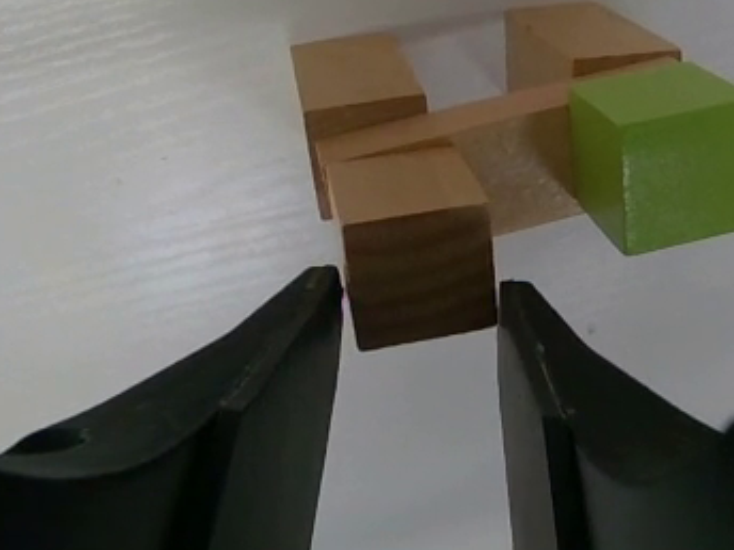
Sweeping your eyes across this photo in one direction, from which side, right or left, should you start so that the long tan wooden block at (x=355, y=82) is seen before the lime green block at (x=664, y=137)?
Left
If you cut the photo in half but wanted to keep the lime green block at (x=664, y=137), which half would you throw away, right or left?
Left
